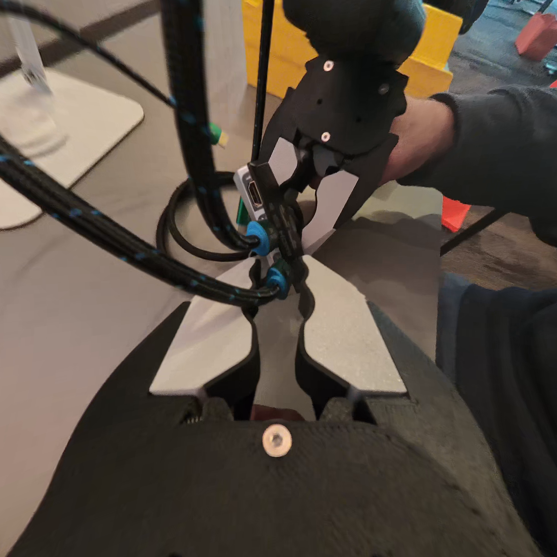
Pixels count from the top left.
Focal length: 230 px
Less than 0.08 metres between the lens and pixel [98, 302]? Nope
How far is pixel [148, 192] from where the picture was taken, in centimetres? 25.8 centimetres or so.
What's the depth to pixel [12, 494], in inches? It's about 5.7 inches away.
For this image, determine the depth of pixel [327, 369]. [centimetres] That's 6.7 centimetres.
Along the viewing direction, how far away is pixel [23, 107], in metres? Roughly 0.268 metres from the viewpoint.
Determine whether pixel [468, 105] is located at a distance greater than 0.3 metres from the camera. Nope
